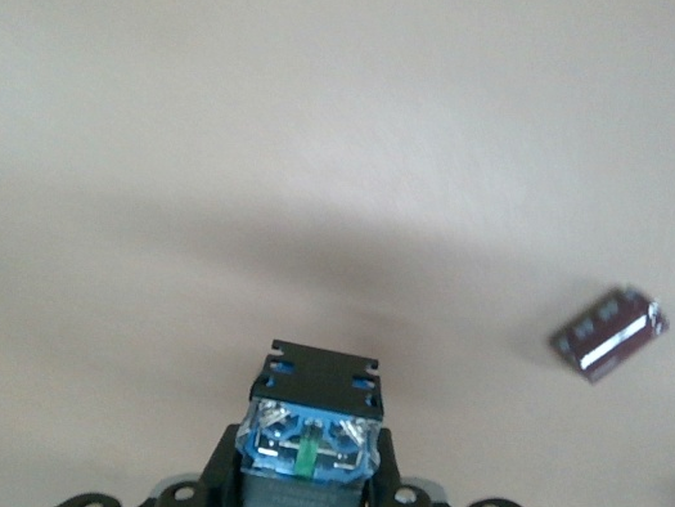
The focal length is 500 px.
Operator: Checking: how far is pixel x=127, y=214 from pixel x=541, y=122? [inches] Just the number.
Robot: 9.8
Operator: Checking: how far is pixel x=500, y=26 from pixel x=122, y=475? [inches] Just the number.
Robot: 14.2
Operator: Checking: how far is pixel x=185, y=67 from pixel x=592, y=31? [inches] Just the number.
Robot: 9.0
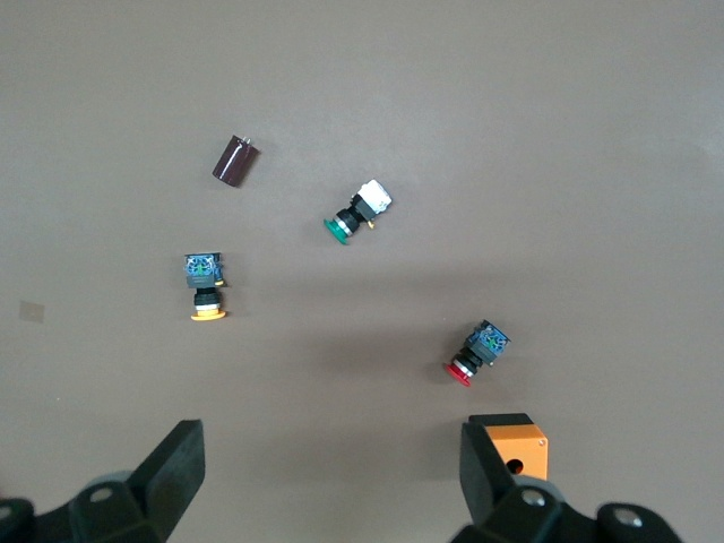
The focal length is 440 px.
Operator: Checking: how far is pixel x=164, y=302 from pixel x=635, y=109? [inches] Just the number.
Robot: 23.9
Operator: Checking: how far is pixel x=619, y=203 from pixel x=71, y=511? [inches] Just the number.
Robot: 22.8
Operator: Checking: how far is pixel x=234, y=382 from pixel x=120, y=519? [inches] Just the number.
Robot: 18.7
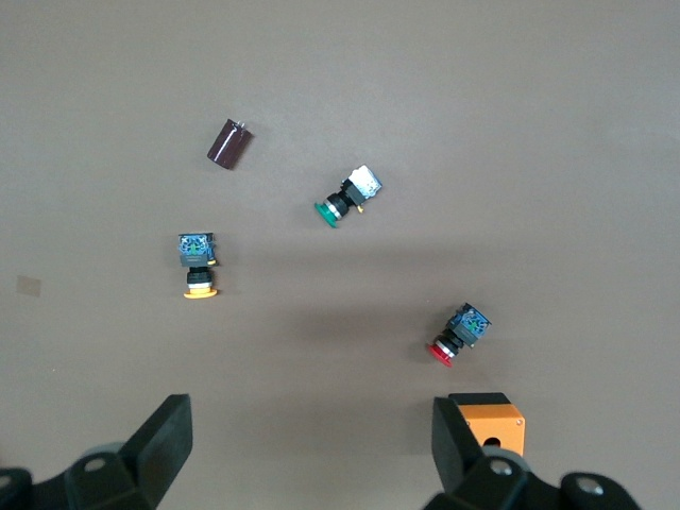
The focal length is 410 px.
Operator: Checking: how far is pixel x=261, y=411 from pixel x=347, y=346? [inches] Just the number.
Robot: 5.8
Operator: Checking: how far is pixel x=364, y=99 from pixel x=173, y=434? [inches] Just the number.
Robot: 17.2
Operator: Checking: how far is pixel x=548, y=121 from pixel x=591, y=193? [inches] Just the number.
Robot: 4.1
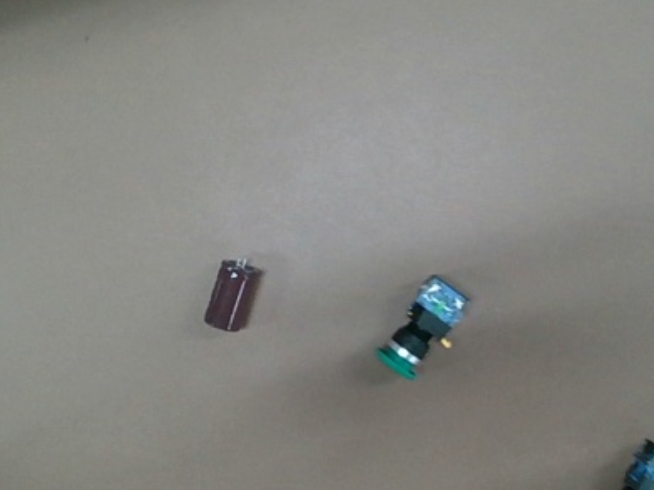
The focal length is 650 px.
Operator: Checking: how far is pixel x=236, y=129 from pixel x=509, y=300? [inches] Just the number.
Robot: 10.1
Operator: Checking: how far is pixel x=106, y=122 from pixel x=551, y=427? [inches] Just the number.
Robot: 17.1
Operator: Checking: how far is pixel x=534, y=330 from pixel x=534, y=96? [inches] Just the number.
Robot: 7.2
